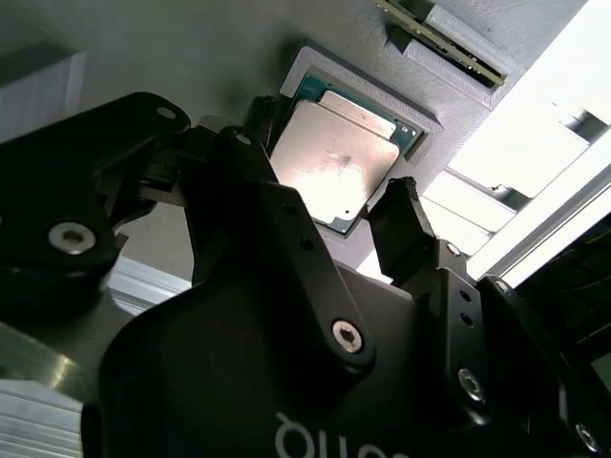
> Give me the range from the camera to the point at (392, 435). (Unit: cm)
around 7 cm
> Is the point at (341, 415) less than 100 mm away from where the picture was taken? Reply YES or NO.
YES
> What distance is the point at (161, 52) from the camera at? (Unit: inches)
around 5 in
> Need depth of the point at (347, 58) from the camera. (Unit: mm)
around 133 mm
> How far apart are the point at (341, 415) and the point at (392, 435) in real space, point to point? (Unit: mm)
around 10 mm
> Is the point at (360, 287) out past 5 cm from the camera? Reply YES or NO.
YES
